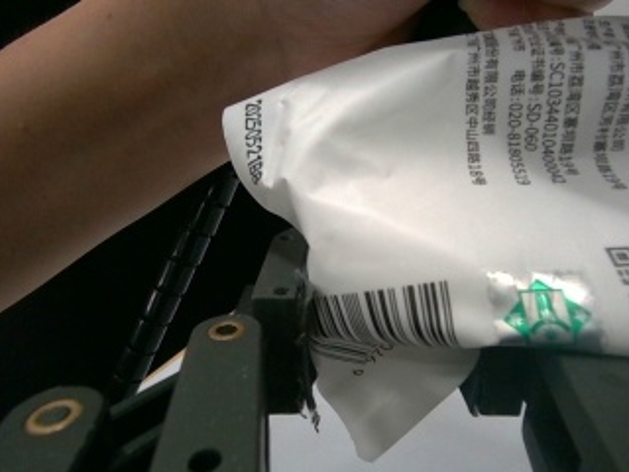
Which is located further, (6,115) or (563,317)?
(6,115)

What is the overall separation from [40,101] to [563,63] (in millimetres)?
138

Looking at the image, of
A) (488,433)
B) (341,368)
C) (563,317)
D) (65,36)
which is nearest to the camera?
(563,317)

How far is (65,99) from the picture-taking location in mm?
129

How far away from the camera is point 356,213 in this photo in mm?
73

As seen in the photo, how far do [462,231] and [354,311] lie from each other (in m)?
0.022

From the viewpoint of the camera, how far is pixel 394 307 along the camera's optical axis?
0.224ft

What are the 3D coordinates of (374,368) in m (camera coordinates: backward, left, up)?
(-0.079, -0.011, -0.025)

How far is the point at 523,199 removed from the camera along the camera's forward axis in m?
0.071

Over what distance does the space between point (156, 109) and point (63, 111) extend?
26 mm

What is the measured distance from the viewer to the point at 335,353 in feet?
0.262

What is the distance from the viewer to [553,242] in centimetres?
6.5

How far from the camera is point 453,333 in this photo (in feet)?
0.212

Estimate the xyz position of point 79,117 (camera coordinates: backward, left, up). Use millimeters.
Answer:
(-131, 70, 36)

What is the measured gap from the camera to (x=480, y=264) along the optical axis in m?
0.064

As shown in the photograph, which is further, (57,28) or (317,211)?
(57,28)

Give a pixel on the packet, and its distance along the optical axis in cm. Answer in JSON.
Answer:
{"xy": [474, 168], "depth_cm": 7.5}

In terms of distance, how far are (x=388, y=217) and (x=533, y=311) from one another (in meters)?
0.027
